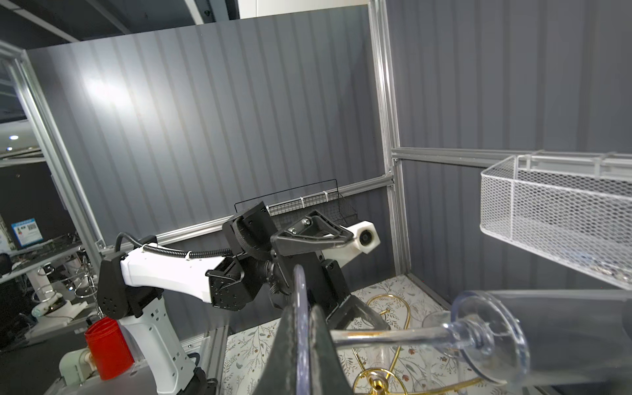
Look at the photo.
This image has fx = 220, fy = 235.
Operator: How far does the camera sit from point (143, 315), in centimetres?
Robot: about 42.3 centimetres
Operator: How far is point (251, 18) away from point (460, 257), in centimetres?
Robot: about 91.4 centimetres
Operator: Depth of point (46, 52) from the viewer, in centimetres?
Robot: about 58.3 centimetres
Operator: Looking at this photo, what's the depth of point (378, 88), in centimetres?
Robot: about 78.8 centimetres
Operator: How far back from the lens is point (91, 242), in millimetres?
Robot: about 667 millimetres
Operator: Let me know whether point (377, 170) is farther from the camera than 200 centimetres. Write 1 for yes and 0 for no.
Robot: 0
